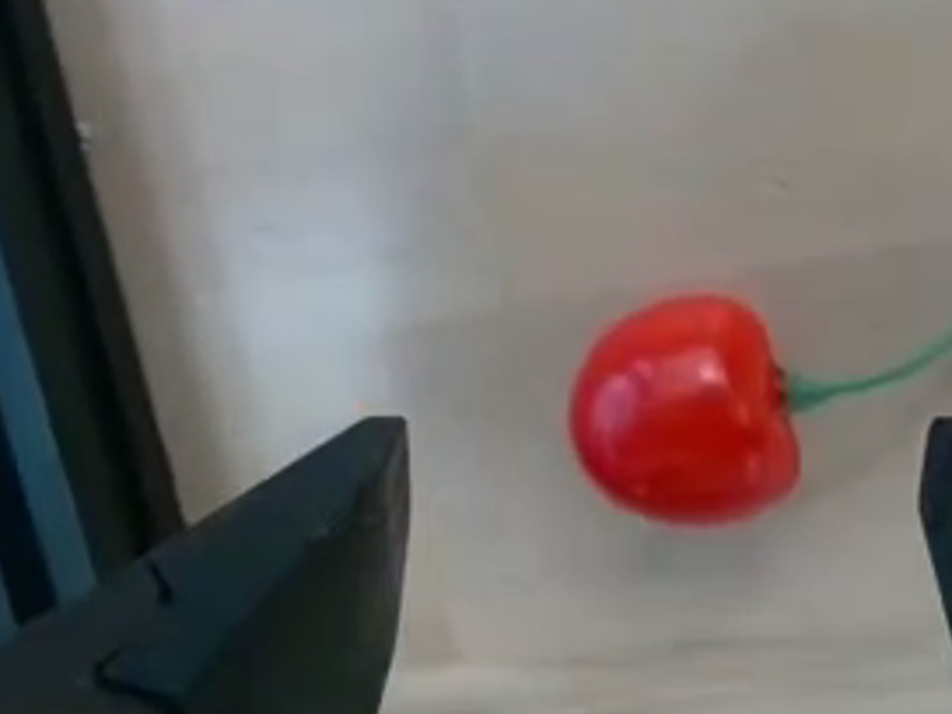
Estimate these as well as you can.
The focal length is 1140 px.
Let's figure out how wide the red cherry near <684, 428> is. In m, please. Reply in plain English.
roughly 0.025 m
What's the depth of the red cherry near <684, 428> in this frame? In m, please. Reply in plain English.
Close to 0.129 m.
